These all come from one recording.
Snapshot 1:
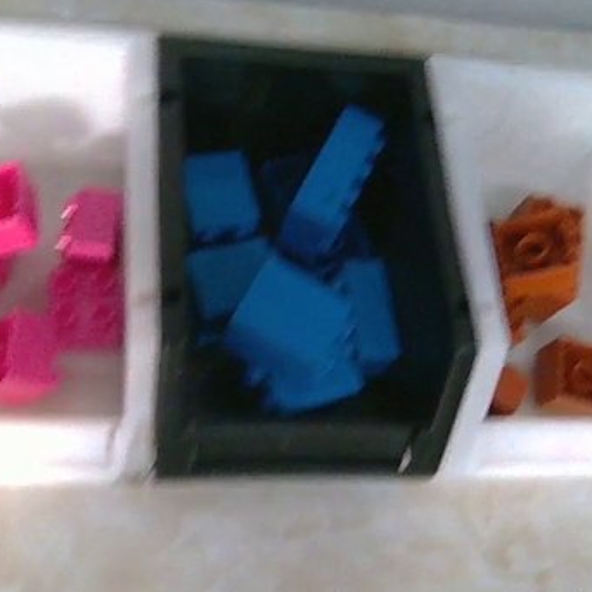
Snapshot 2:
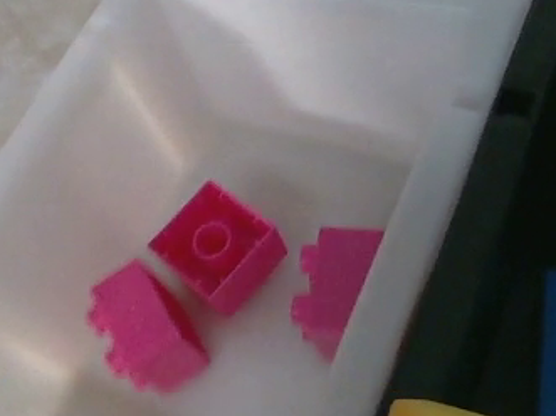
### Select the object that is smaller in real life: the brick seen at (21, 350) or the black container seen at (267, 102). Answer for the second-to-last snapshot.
the brick

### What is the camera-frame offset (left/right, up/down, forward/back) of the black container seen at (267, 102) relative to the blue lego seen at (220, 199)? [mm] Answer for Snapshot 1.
21mm to the right, 42mm up, 7mm back

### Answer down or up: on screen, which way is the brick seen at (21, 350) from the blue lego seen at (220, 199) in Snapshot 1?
down

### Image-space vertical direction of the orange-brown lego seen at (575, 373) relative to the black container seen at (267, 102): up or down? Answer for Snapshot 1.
down

